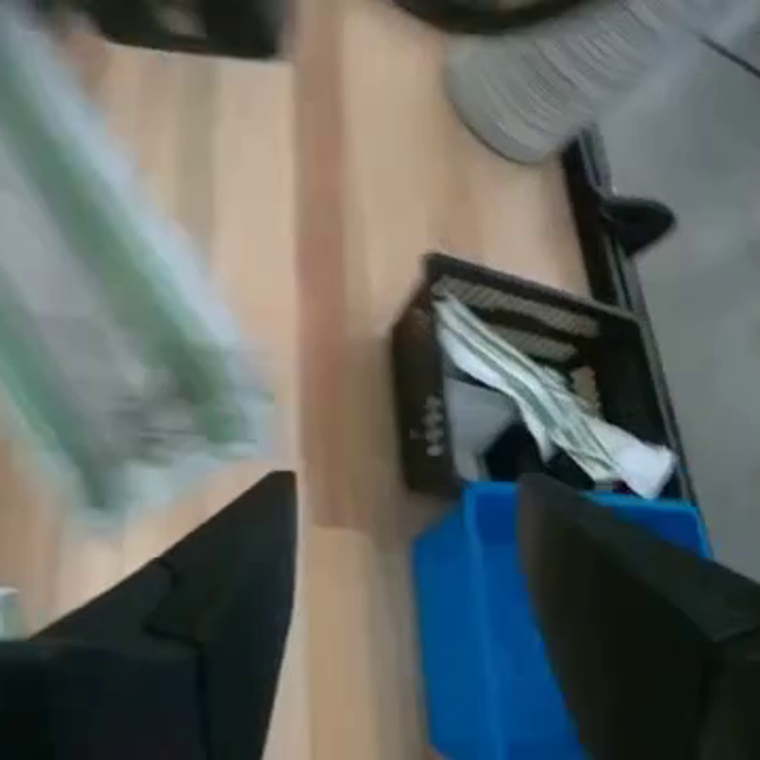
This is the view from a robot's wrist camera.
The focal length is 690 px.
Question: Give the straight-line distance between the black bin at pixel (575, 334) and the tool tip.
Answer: Distance is 30.6 centimeters.

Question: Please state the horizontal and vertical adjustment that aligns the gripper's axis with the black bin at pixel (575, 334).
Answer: Move the gripper 12.0 centimeters right and 5.5 centimeters down.

